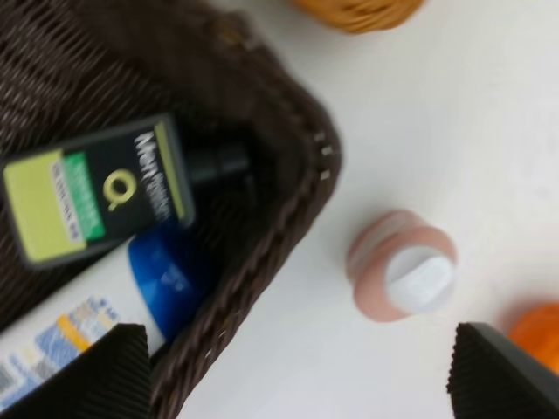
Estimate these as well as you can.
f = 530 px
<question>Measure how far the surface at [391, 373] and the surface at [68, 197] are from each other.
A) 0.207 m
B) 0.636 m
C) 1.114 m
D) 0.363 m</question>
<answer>A) 0.207 m</answer>
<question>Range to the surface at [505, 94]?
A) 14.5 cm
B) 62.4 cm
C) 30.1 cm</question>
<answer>C) 30.1 cm</answer>
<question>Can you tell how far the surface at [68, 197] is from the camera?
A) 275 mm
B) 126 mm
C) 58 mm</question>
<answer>A) 275 mm</answer>
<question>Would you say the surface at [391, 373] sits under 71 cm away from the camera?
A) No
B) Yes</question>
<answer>B) Yes</answer>
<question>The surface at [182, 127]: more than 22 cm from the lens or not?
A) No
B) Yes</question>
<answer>B) Yes</answer>
